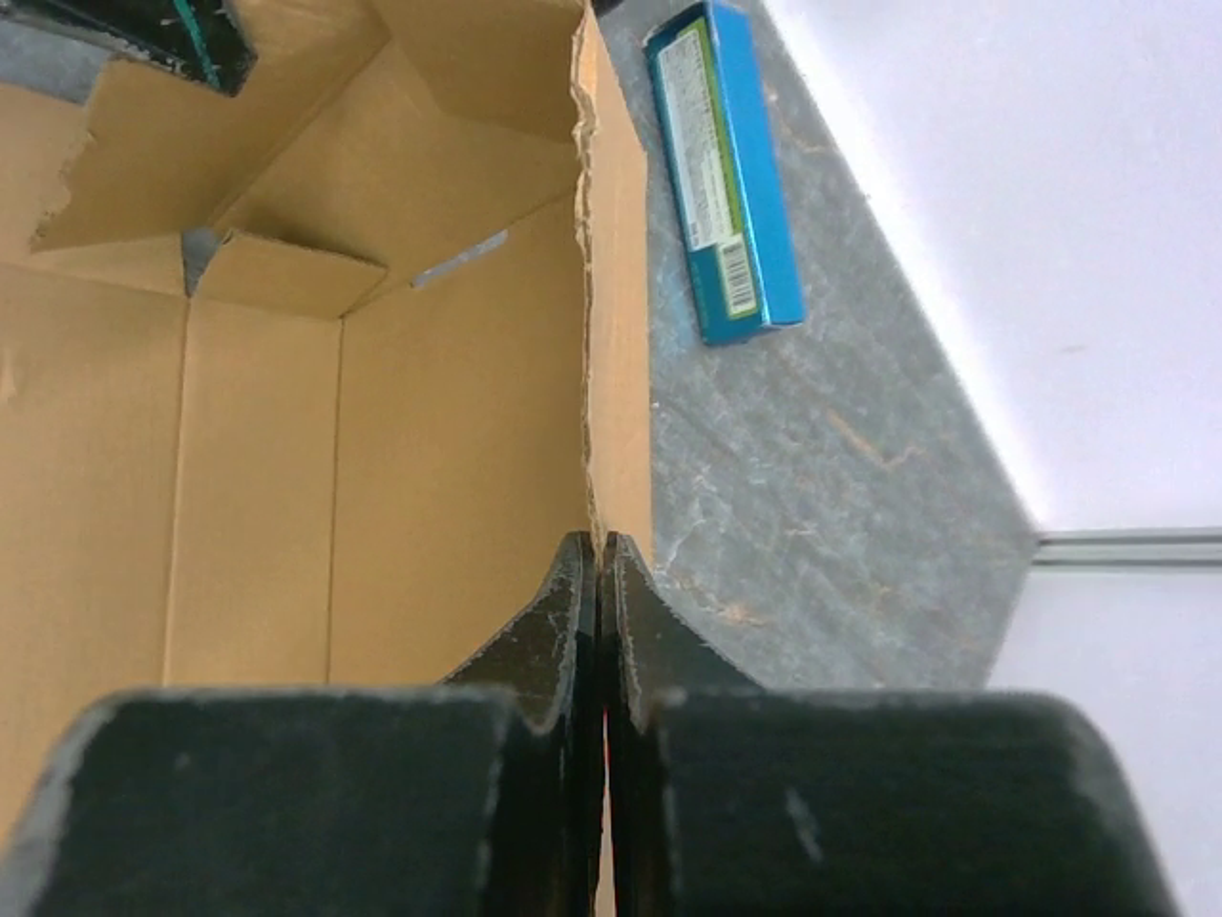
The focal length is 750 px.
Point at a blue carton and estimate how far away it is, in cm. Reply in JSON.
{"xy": [701, 56], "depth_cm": 42.0}
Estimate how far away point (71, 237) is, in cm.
26.0
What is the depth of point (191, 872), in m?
0.03
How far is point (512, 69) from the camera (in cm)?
17.8
